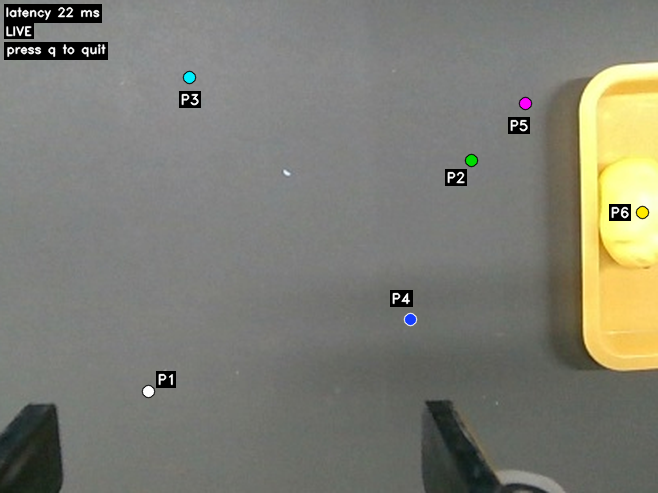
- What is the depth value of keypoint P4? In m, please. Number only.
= 0.577
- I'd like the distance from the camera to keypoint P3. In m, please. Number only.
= 0.530
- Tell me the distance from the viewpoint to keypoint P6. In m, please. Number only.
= 0.519
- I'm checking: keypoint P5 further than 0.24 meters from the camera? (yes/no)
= Yes
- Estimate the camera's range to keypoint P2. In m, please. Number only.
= 0.557
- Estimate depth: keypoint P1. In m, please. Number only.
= 0.574
